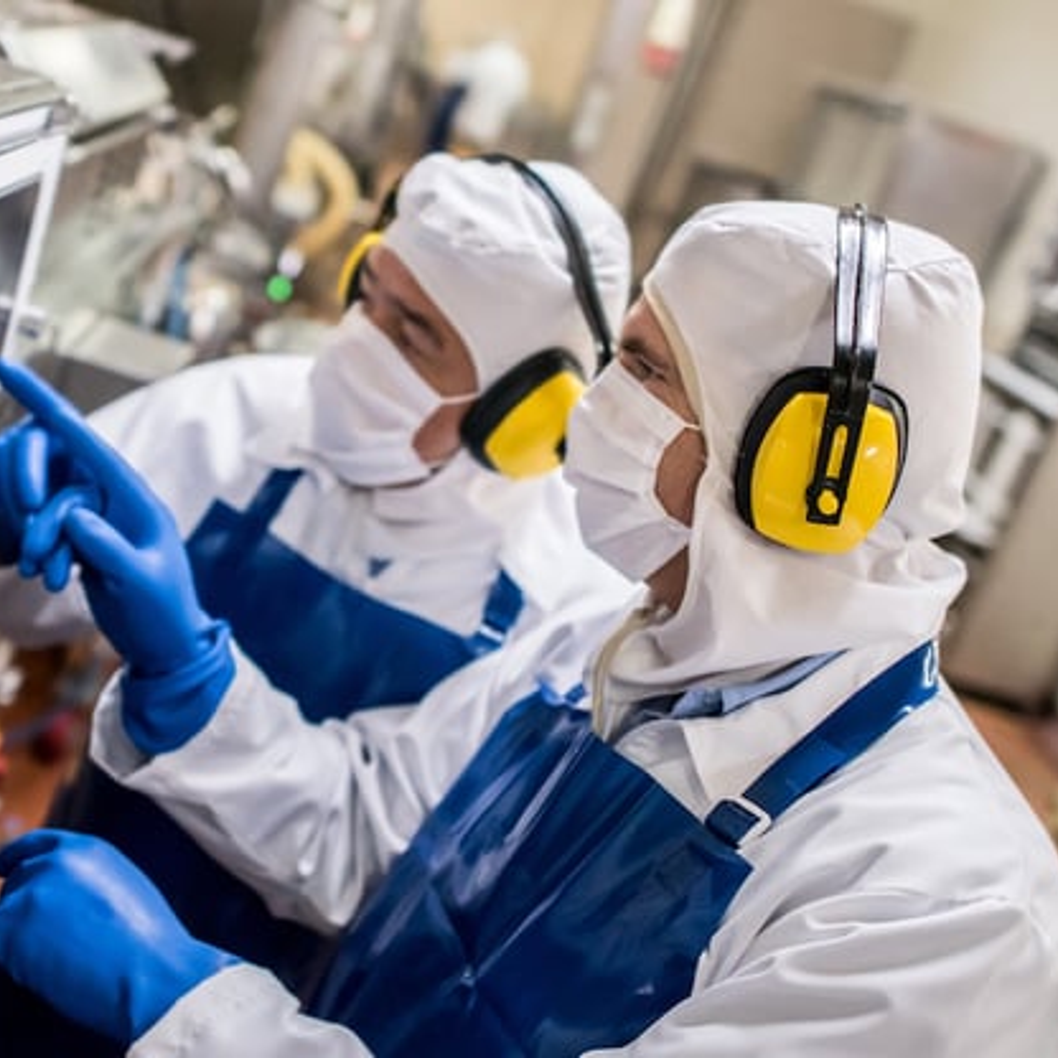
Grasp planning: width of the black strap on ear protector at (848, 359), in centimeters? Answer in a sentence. The breadth of the black strap on ear protector at (848, 359) is about 2.1 centimeters.
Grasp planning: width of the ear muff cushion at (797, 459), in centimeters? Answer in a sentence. The breadth of the ear muff cushion at (797, 459) is about 8.8 centimeters.
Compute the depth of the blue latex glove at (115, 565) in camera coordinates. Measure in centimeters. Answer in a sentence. The distance from the camera to the blue latex glove at (115, 565) is 94.7 centimeters.
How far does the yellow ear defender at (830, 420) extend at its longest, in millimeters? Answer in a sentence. The object referred to as the yellow ear defender at (830, 420) is roughly 179 millimeters long.
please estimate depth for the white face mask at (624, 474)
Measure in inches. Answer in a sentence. The distance from the camera to the white face mask at (624, 474) is 35.8 inches.
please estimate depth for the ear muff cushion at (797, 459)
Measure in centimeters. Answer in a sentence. The camera sees the ear muff cushion at (797, 459) at a depth of 80.6 centimeters.
